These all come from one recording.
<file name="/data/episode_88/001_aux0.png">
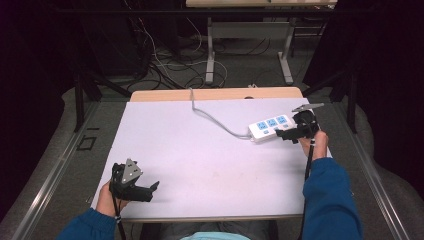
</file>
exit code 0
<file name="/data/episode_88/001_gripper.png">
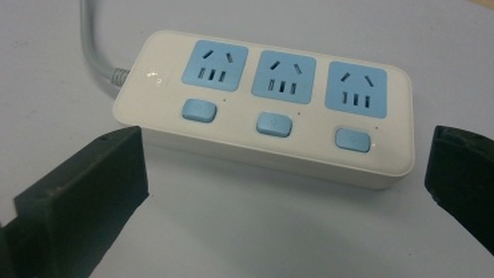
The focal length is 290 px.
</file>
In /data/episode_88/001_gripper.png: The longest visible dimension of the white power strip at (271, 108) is 16.4 cm.
